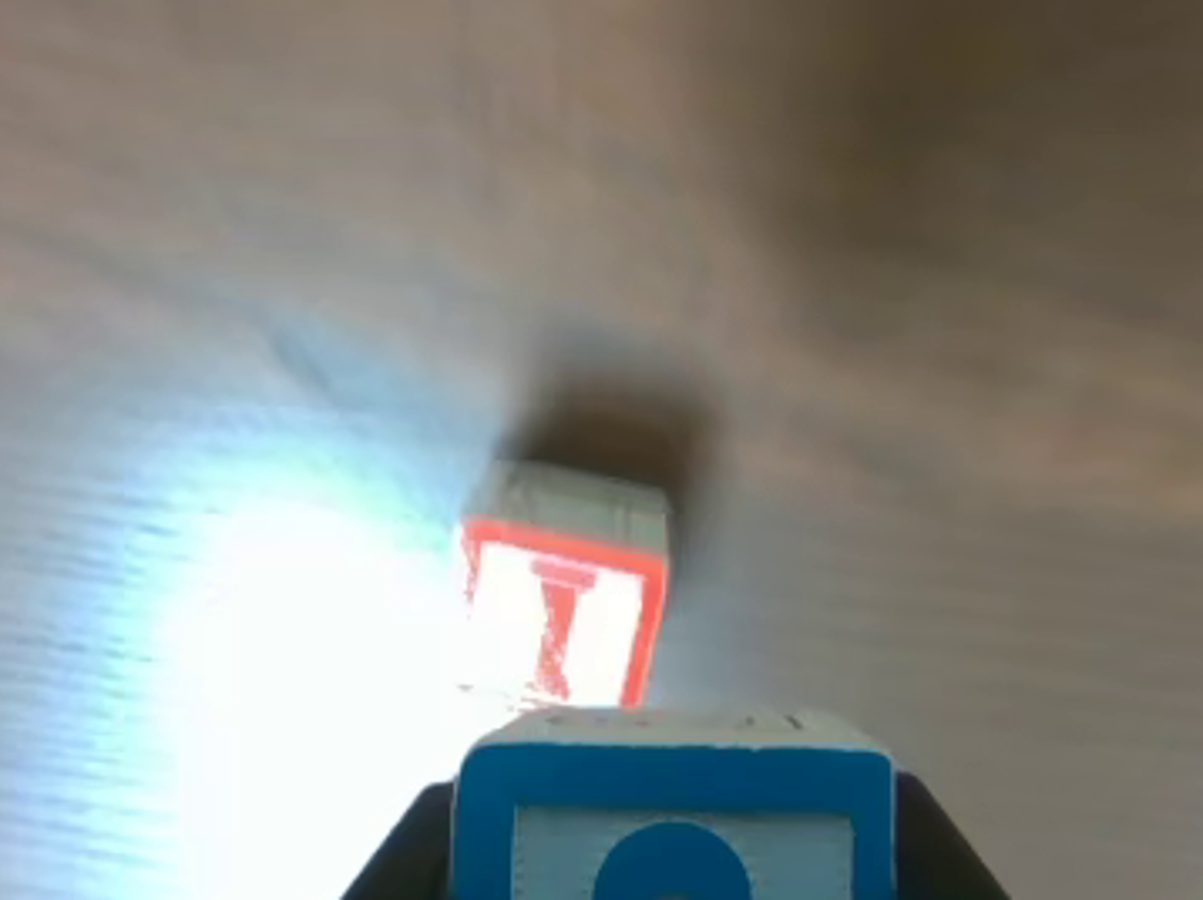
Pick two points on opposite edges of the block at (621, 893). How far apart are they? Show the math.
True span ~ 3.1 cm
Endpoints: (451, 893), (892, 893)
Span in pixels = 892 - 451 = 441 px
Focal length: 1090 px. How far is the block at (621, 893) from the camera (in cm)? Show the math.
Depth = focal length * true span / span in pixels = 1090 * 3.1 / 441 = 7.7 cm
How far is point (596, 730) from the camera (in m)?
0.08
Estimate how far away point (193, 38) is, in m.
0.15
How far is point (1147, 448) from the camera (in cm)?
17.0
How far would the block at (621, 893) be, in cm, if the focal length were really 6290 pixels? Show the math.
Depth = focal length * true span / span in pixels = 6290 * 3.1 / 441 = 44.2 cm
